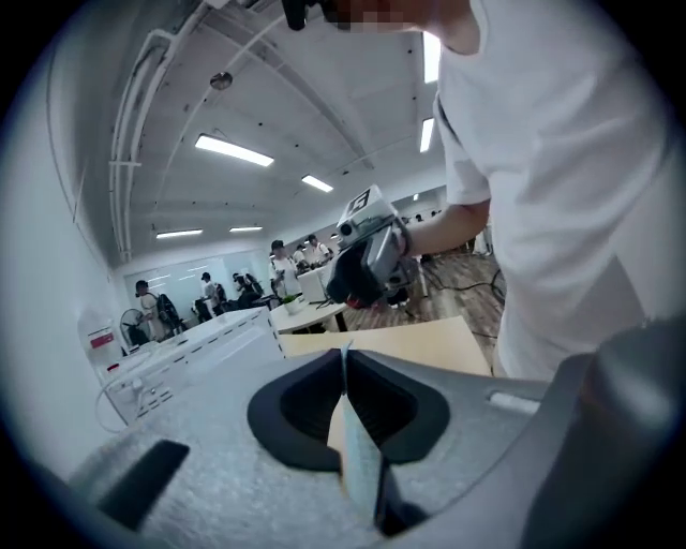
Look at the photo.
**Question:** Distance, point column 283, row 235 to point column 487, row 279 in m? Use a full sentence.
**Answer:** The 3D distance between point column 283, row 235 and point column 487, row 279 comes to 6.26 m.

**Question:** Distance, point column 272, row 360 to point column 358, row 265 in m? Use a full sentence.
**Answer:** The 3D distance between point column 272, row 360 and point column 358, row 265 comes to 0.42 m.

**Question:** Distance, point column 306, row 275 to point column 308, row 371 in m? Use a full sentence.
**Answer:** The 3D distance between point column 306, row 275 and point column 308, row 371 comes to 1.37 m.

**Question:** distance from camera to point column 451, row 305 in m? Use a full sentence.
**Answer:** The range from the camera to point column 451, row 305 is 2.11 m.

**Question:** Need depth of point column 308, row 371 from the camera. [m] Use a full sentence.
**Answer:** The distance between the lens and point column 308, row 371 is 0.07 m.

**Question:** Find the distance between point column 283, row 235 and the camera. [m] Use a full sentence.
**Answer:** The range from the camera to point column 283, row 235 is 5.93 m.

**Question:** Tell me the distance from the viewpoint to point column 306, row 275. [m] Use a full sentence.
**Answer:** From the viewpoint of this photo, point column 306, row 275 is 1.40 m away.

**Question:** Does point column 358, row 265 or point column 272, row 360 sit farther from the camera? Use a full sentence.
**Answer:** Looking at point column 358, row 265 and point column 272, row 360, the one further back is point column 272, row 360.

